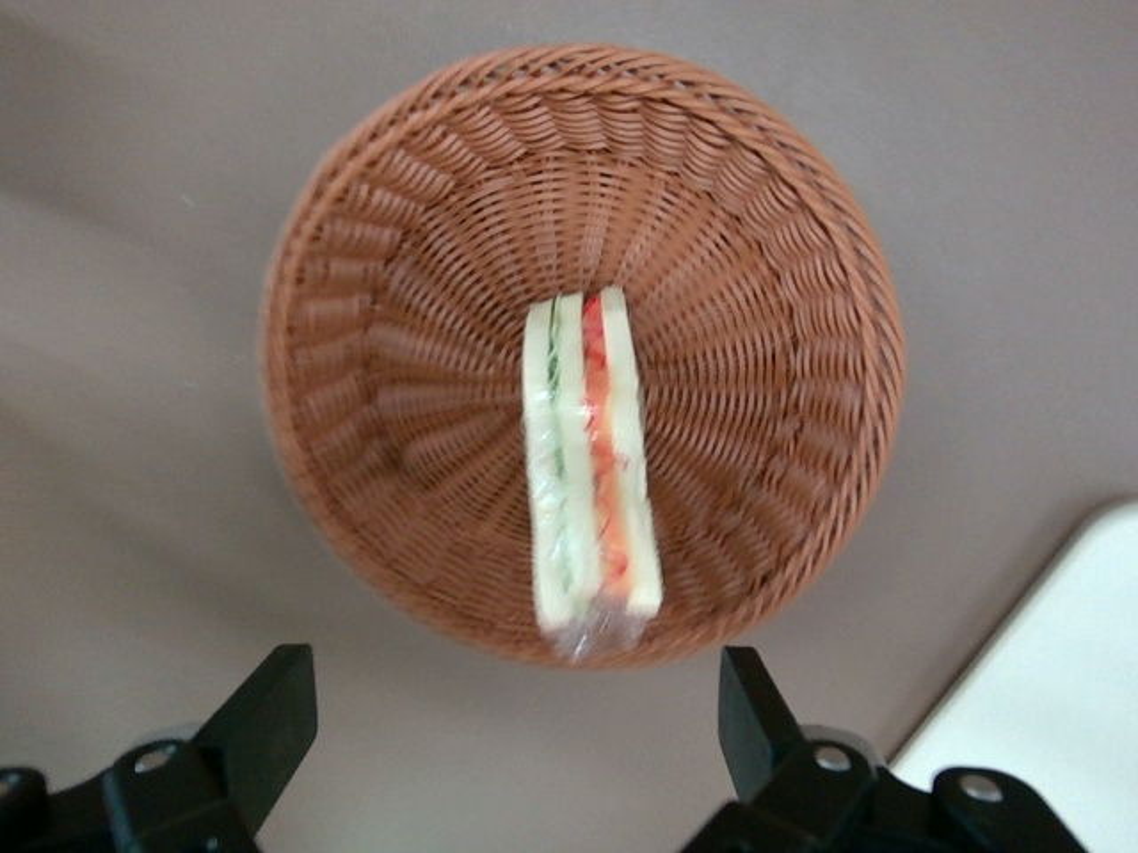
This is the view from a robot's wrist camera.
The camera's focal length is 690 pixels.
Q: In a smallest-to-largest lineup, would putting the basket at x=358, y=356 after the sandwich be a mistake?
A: no
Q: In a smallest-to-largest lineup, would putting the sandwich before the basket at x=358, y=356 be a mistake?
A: no
